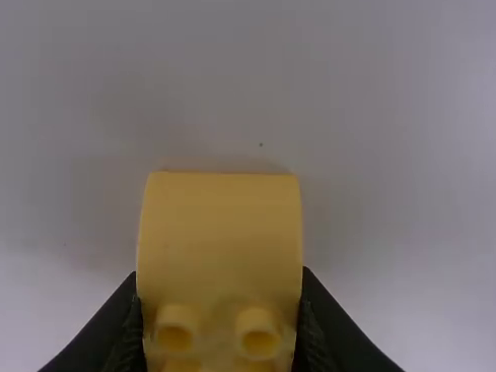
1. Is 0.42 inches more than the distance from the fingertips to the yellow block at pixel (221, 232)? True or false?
false
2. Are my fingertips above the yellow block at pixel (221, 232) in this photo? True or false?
false
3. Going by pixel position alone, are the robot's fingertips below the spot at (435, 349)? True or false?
false
